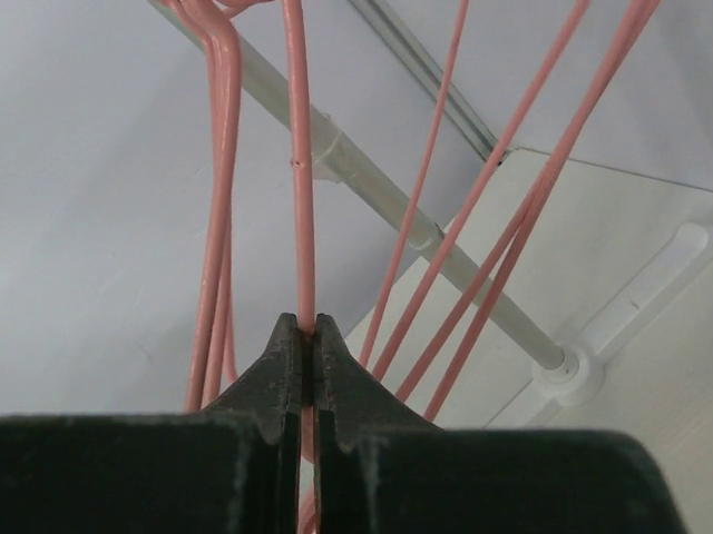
**Question:** How far away from the viewer does the spot at pixel <396, 20> sit, in centimeters? Just the number.
**Answer:** 66.9

**Question:** What is the distance between the camera and the spot at pixel <295, 358>, in centimeters? Just the number.
**Answer:** 10.5

**Question:** Camera-to-spot at pixel <637, 227> range, in centimeters? Just the number.
**Answer:** 53.4

**Question:** From the camera's viewpoint, is the spot at pixel <251, 218> closer in than the spot at pixel <577, 292>?
**Answer:** no

**Question:** Let me know the depth of the spot at pixel <134, 229>. Give it in centimeters. Just the number.
**Answer:** 67.2

**Question:** What's the z-distance of the spot at pixel <199, 90> from the camera, in centimeters? Just the number.
**Answer:** 63.3

**Question:** Give the 3D distance separating the spot at pixel <199, 90> and the spot at pixel <134, 229>. Give it in centimeters. Just the number.
**Answer:** 21.9

